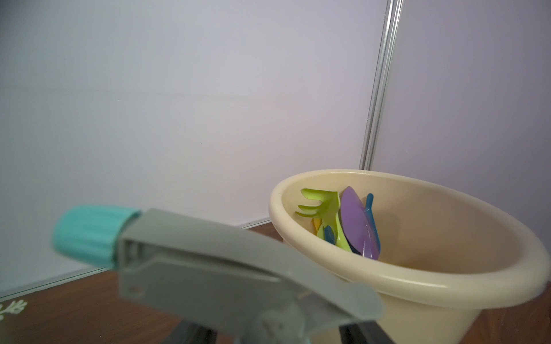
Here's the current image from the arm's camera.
Is the gripper to the left of the bucket located at (462, 262) in the image?
[A] No [B] Yes
-> [B] Yes
How far does the TCP still need to travel forward to reach the level of the bucket located at (462, 262)?
[A] 3.7 centimeters [B] 16.3 centimeters [C] 1.8 centimeters [D] 7.8 centimeters
-> [D] 7.8 centimeters
